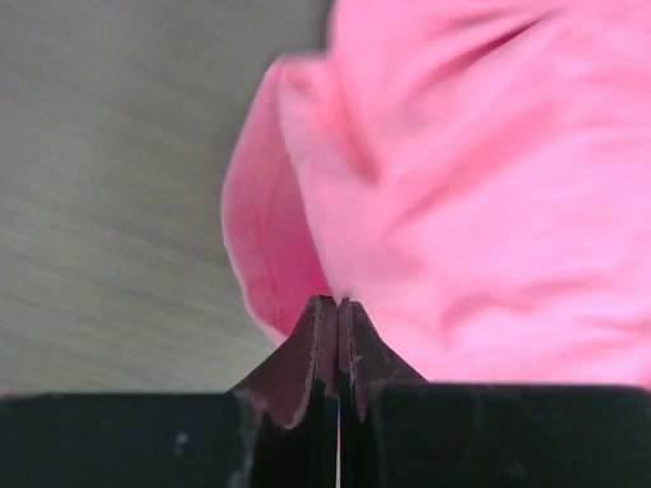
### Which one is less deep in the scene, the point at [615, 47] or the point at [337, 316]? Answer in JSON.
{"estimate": "point at [337, 316]"}

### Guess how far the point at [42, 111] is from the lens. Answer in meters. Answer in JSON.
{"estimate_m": 0.219}

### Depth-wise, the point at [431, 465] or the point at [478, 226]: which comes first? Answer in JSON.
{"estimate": "point at [431, 465]"}

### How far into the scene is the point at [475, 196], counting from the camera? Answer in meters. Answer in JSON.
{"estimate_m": 0.245}

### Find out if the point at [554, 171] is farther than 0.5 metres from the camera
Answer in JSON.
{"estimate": false}

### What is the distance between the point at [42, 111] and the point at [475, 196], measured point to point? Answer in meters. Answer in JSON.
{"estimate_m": 0.199}

